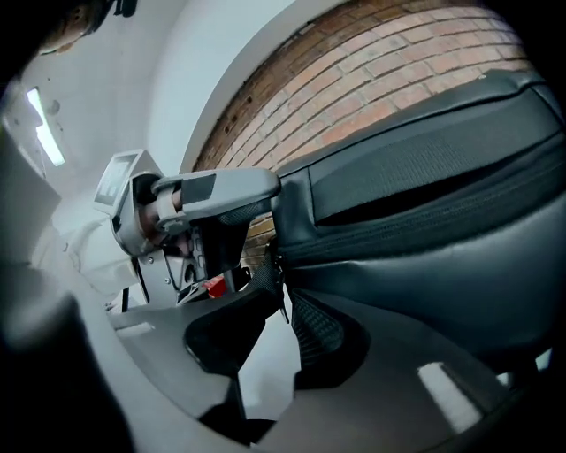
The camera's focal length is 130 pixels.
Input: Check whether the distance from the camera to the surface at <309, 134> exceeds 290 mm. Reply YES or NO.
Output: YES
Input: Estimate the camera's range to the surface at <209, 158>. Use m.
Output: 0.714 m
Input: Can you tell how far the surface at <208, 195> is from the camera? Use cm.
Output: 8.6 cm
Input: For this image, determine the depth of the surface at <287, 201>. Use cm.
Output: 11.7 cm
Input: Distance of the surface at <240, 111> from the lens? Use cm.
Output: 47.0 cm
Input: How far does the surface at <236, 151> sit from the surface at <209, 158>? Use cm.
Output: 27.8 cm
